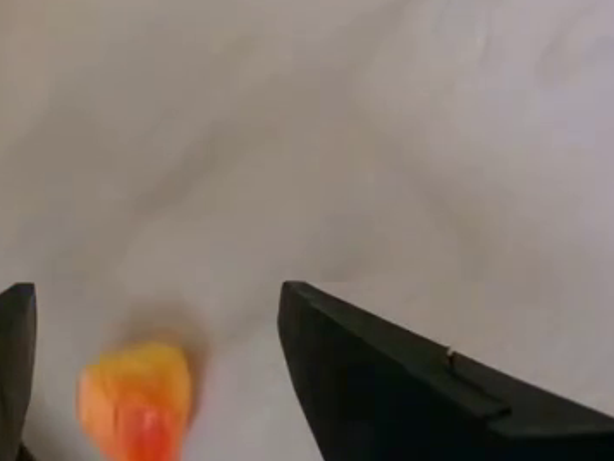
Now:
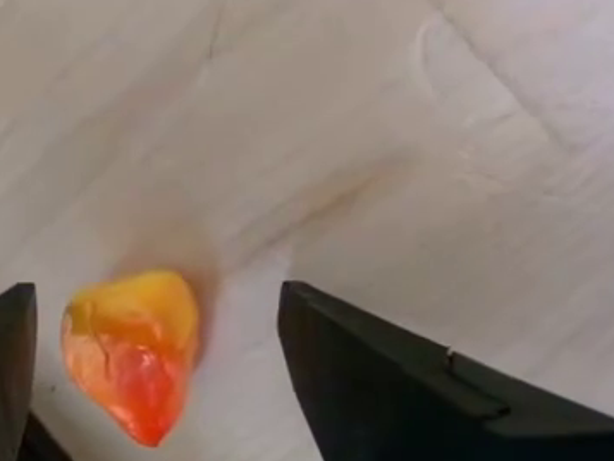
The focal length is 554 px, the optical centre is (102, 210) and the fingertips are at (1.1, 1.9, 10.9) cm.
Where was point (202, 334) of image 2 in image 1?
[195, 400]
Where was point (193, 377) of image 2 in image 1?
[187, 436]
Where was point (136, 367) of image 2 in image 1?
[139, 424]
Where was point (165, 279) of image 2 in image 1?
[165, 350]
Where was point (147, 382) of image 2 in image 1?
[147, 438]
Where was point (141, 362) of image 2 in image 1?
[144, 420]
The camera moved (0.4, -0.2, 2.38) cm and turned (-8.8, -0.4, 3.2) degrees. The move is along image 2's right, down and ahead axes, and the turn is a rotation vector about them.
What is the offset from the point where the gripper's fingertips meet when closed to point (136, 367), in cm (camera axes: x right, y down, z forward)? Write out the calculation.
Match in image 1: (139, 424)
Lens distortion: small
Corrected for the turn = (139, 424) rotated by (8.8, 0.4, -3.2) degrees = (150, 329)
Shift in y = 329 - 367 = -38 px
Pixels from centre = 329 - 210 = 119 px
Depth = (focal length · move down - pixels from centre · move ahead) / shift = (554 · (-0.2) - 119 · 2.38) / (-38) = (-110.8 - 283.22) / (-38) = -394.02 / (-38) = 10.4 cm
Right of the camera = (x - centre x) · depth / focal length = (136 - 102) · 10.4 / 554 = 0.6 cm
Down from the camera = (y - centre y) · depth / focal length = (367 - 210) · 10.4 / 554 = 2.9 cm
From the fingertips = (right, down, depth) - fingertips = (0.6, 2.9, 10.4) - (1.1, 1.9, 10.9) = (-0.5, 1.0, -0.5) cm
Between the fingers? yes
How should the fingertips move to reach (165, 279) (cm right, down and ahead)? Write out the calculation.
Match in image 1: (165, 350)
Lens distortion: small
Corrected for the turn = (165, 350) rotated by (8.8, 0.4, -3.2) degrees = (172, 259)
Shift in y = 259 - 279 = -20 px
Pixels from centre = 259 - 210 = 49 px
Depth = (focal length · move down - pixels from centre · move ahead) / shift = (554 · (-0.2) - 49 · 2.38) / (-20) = (-110.8 - 116.62) / (-20) = -227.42 / (-20) = 11.4 cm
Right of the camera = (x - centre x) · depth / focal length = (165 - 102) · 11.4 / 554 = 1.3 cm
Down from the camera = (y - centre y) · depth / focal length = (279 - 210) · 11.4 / 554 = 1.4 cm
From the fingertips = (right, down, depth) - fingertips = (1.3, 1.4, 11.4) - (1.1, 1.9, 10.9) = (0.2, -0.5, 0.5) cm
Between the fingers? maybe
